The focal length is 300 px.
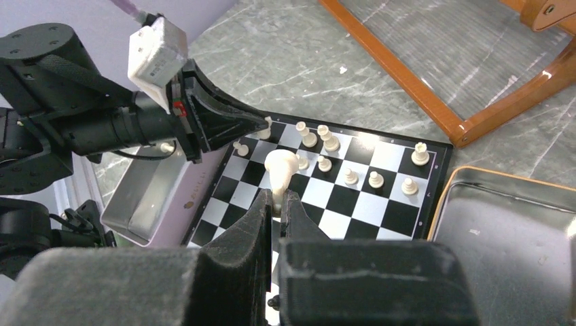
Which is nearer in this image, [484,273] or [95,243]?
[484,273]

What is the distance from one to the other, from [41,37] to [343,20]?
36.0 cm

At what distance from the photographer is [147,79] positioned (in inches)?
9.39

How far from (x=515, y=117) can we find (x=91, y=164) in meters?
0.676

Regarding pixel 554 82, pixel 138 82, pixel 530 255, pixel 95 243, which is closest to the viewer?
pixel 138 82

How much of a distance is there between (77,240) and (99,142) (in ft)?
0.712

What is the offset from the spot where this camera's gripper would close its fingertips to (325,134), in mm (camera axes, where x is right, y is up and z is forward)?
(42, 50, 184)

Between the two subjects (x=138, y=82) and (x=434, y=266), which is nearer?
(x=434, y=266)

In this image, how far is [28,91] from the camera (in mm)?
243

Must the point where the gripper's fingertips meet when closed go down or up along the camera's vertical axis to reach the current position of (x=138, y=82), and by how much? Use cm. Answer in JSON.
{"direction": "up", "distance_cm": 8.3}

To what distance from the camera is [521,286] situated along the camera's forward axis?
0.254 meters

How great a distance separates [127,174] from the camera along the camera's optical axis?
44.2cm

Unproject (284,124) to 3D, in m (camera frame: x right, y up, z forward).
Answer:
(-0.012, 0.051, 0.406)

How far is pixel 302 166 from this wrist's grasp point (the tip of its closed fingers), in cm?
21.7

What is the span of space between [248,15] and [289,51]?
0.153 meters

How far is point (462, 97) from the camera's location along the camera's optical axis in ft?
1.132

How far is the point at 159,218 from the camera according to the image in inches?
17.26

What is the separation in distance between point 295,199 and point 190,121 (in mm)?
208

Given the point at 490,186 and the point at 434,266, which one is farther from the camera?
the point at 490,186

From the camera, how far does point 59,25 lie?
0.254 metres

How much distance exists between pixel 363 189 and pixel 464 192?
0.101 m

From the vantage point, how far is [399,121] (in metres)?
0.365

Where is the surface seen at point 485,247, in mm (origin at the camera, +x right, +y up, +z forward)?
(181, -81, 276)

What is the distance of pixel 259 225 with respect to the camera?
0.094 m

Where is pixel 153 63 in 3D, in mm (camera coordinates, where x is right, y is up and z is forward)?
(-110, 77, 230)

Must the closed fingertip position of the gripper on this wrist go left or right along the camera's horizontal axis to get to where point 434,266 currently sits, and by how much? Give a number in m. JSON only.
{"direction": "right", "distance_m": 0.021}

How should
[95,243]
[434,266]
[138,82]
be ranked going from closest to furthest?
1. [434,266]
2. [138,82]
3. [95,243]
